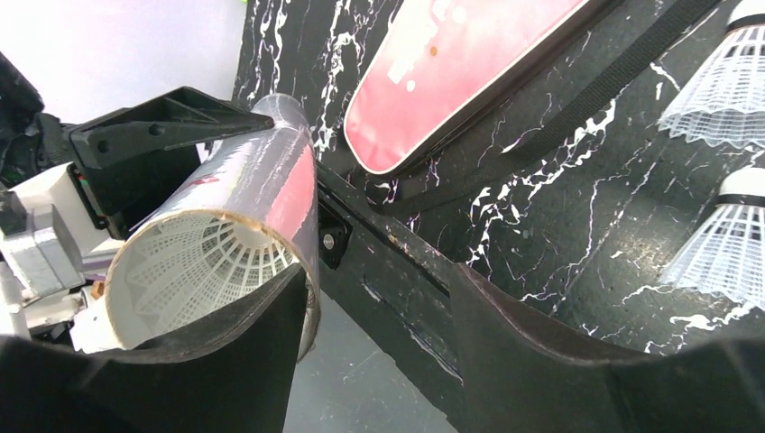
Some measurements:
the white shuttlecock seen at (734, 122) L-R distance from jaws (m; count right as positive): 0.210
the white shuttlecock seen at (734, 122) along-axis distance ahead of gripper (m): 0.112
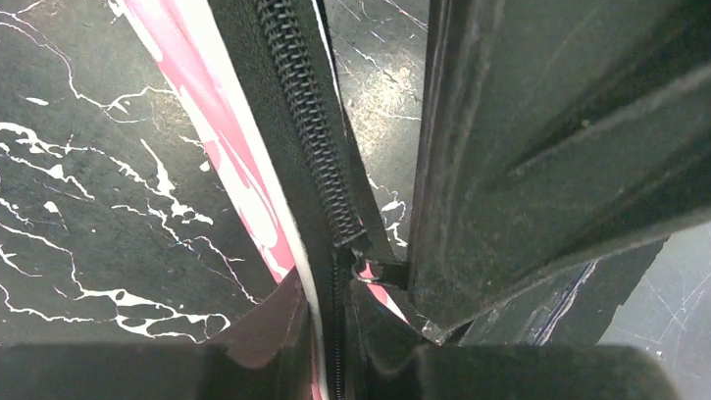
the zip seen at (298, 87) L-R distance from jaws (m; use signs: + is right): -0.005
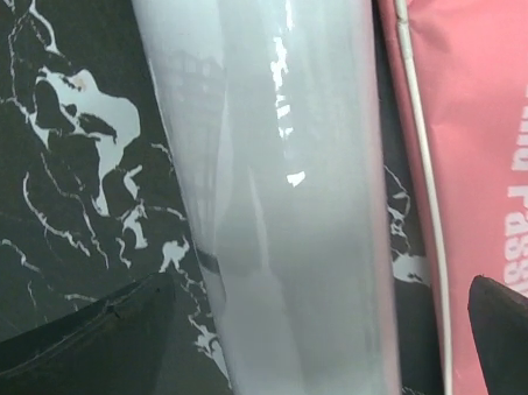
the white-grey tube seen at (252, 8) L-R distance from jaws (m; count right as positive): -0.017
